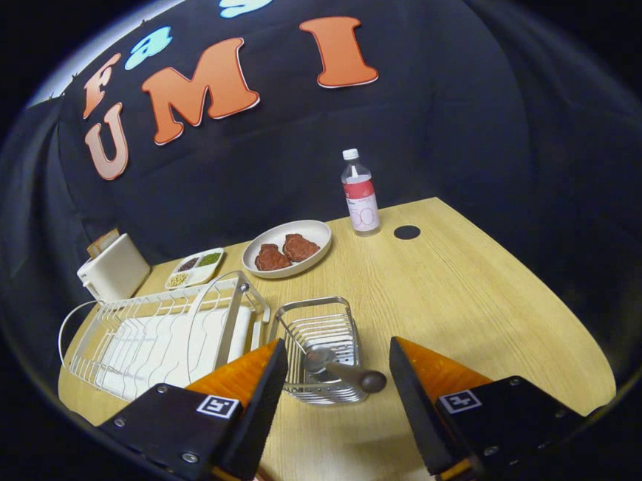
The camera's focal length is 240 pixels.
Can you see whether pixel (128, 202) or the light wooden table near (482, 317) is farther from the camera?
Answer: Pixel (128, 202) is the farther one.
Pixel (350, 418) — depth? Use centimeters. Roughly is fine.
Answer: Pixel (350, 418) sits about 16 cm away.
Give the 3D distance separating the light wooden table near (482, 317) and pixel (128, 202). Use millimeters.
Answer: 1011 mm or so.
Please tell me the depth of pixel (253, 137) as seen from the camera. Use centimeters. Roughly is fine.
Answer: Pixel (253, 137) sits about 54 cm away.
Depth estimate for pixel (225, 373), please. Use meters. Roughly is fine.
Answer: The camera is 0.10 m from pixel (225, 373).
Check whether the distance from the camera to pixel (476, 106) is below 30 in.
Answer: Yes.
